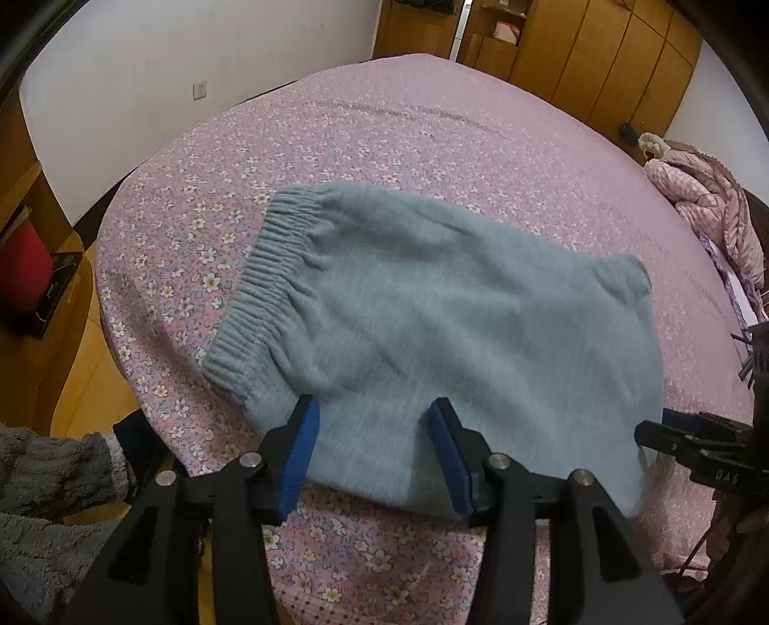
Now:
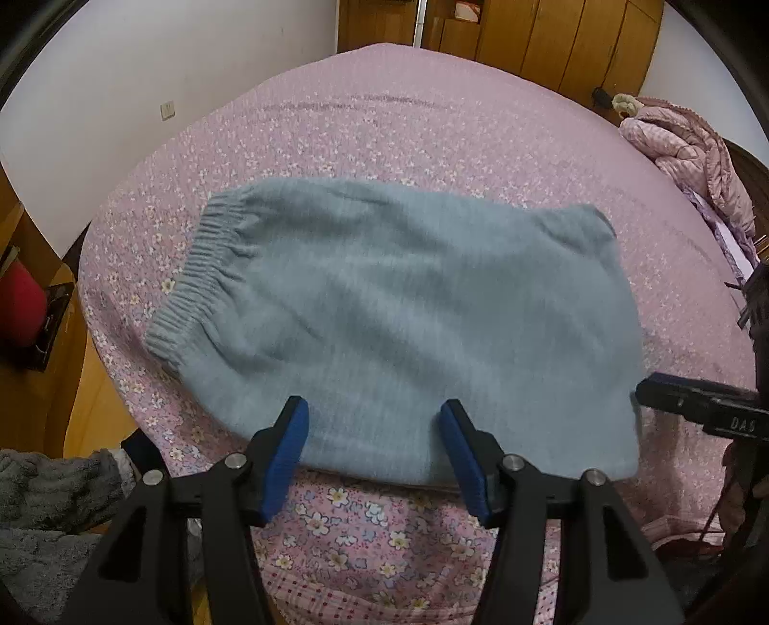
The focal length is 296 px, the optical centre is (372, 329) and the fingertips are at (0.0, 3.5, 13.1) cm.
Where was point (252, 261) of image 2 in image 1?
[323, 274]
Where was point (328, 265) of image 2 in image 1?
[411, 292]
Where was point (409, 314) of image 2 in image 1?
[488, 354]
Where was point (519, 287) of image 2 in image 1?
[578, 335]
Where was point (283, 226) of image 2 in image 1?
[360, 239]
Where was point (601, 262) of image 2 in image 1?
[638, 313]
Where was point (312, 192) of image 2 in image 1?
[394, 207]
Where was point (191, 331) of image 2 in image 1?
[258, 358]
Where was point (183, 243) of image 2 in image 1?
[231, 235]
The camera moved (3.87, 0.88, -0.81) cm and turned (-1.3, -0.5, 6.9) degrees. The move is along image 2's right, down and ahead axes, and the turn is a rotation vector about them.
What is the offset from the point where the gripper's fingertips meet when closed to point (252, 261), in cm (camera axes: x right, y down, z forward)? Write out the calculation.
Same point in image 1: (323, 274)
Lens distortion: too large to triangulate
Depth ≈ 14.4 cm
Right of the camera ≈ -6.3 cm
Down from the camera ≈ -3.6 cm
Offset = (right, down, depth) − fingertips = (-6.3, -3.6, 14.4) − (0.0, 3.5, 13.1) = (-6.3, -7.1, 1.3) cm
Between the fingers? no
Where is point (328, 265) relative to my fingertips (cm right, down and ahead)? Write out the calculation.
Same point in image 1: (411, 292)
Lens distortion: small
With the camera's turn undone = (411, 292) rotated by (1.3, 0.5, -6.9) degrees = (409, 281)
Disparity in x = 409 − 328 = 81 px
Pixels from centre = 409 − 372 = 37 px
Depth = (focal length × move right − pixels from centre × move ahead) / disparity = (296 × 3.87 − 37 × (-0.81)) / 81 = (1145.52 − (-29.97)) / 81 = 1175.49 / 81 = 14.5 cm
Right of the camera = (x − centre x) × depth / focal length = (328 − 372) × 14.5 / 296 = -2.2 cm
Down from the camera = (y − centre y) × depth / focal length = (265 − 329) × 14.5 / 296 = -3.1 cm
Offset = (right, down, depth) − fingertips = (-2.2, -3.1, 14.5) − (0.0, 3.5, 13.1) = (-2.2, -6.6, 1.4) cm
Between the fingers? no
